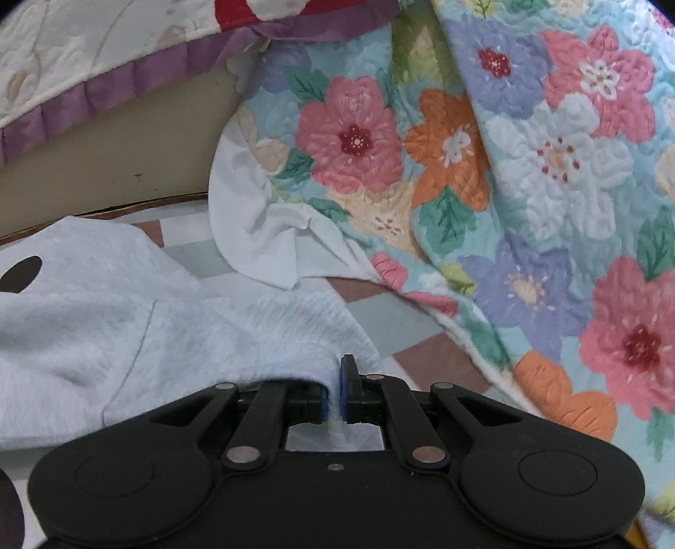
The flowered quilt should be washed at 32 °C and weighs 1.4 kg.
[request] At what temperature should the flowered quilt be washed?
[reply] 32 °C
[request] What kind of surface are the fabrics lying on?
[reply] They are lying on a surface with a checked pattern in brown, grey and white.
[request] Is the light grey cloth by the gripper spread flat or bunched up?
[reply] Bunched up and creased
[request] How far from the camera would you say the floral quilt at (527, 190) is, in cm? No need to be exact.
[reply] 27 centimetres
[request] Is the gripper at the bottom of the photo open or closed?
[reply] Nearly closed
